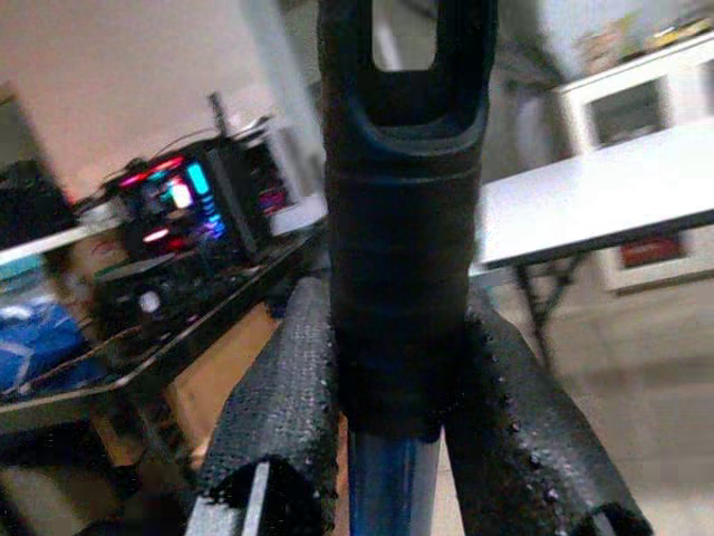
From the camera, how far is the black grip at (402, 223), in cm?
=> about 6.3 centimetres
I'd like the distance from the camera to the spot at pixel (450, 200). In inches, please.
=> about 2.5 inches
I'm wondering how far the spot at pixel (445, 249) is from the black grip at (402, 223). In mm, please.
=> about 8 millimetres
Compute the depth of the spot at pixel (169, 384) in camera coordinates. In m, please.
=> about 0.910 metres
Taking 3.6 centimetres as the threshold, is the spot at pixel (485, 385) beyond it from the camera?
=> yes
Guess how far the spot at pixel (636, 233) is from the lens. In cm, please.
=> about 65.2 centimetres
